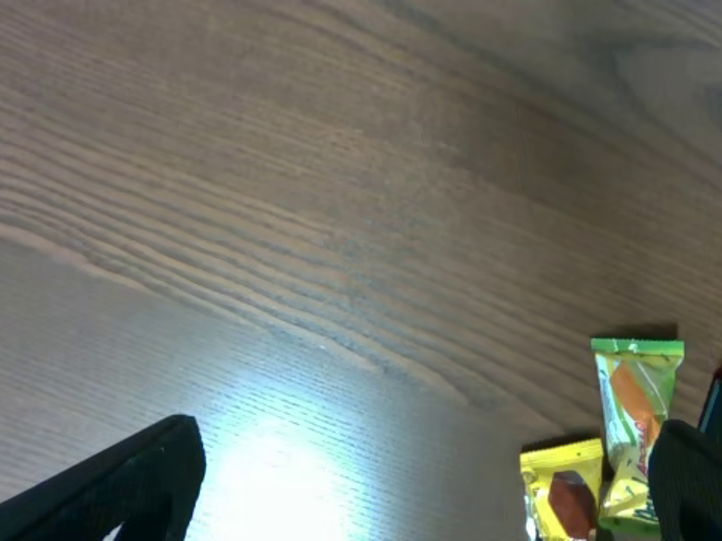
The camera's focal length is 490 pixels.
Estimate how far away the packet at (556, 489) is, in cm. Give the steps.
Real size ≈ 4.5 cm
Edges: (527, 489), (599, 489)
Apparent size = 599 − 527 = 72 px
Depth = focal length × real size / apparent size = 490 × 4.5 / 72 = 30.6 cm
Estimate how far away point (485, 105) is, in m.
0.326
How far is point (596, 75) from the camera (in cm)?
33.0
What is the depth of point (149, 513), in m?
0.081
